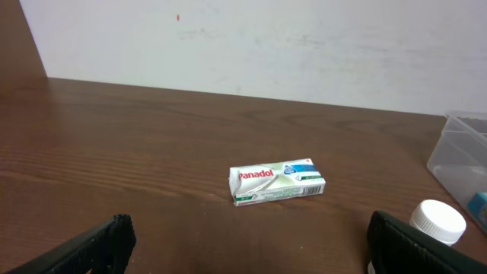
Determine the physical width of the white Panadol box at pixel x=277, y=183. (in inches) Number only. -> 2.0
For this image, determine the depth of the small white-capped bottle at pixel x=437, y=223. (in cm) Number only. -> 17.3
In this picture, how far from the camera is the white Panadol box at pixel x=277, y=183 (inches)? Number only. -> 12.5
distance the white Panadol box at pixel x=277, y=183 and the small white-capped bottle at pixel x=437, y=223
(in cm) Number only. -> 17.3
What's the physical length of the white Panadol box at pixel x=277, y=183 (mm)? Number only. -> 125
